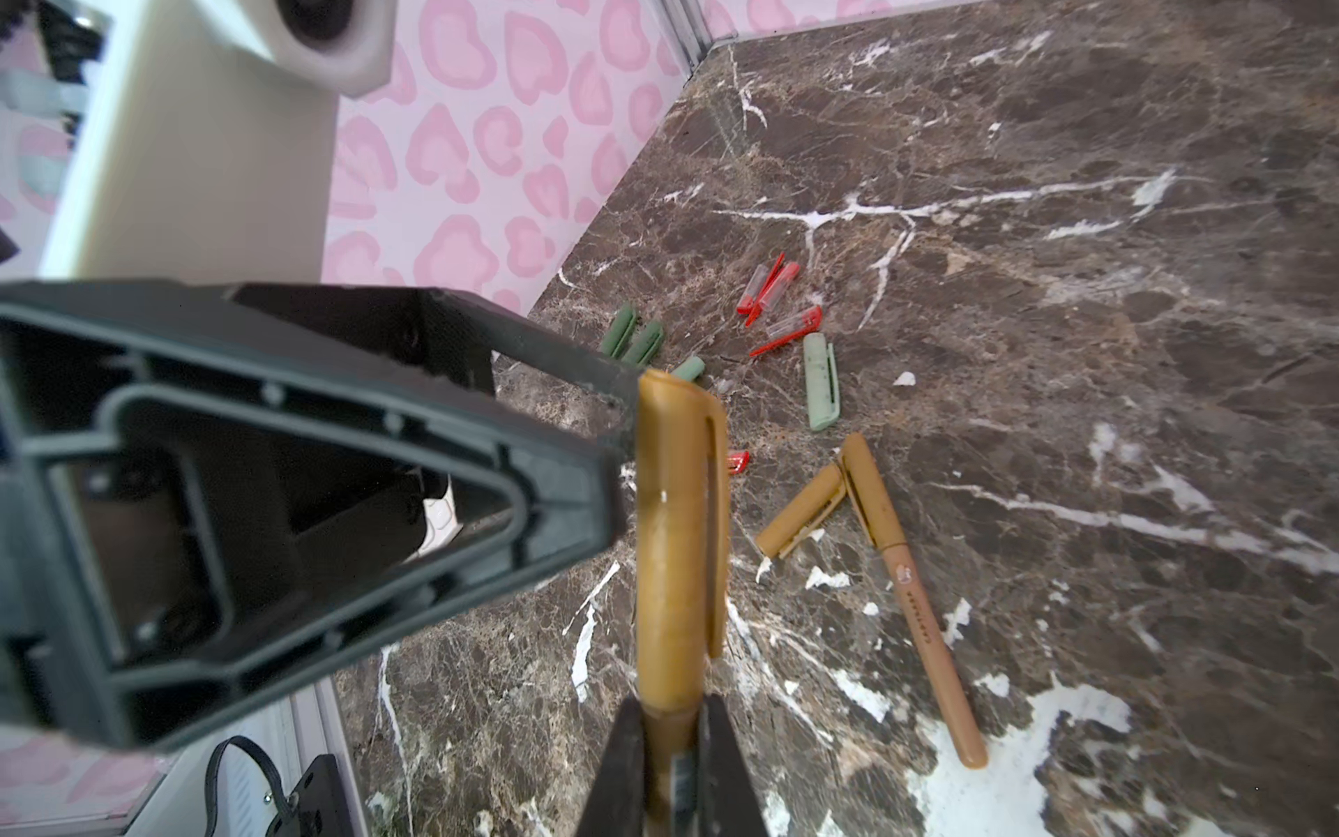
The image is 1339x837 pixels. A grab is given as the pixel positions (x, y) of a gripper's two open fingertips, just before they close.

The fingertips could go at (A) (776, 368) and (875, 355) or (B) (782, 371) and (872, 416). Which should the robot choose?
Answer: A

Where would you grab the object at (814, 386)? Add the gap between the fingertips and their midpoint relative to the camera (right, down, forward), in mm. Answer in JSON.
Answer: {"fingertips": [[773, 396], [882, 387]], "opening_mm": 63, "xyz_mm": [95, -15, 278]}

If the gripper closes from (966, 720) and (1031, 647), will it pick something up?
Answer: No

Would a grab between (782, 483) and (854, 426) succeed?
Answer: No

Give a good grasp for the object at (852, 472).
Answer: [[871, 612], [940, 536]]

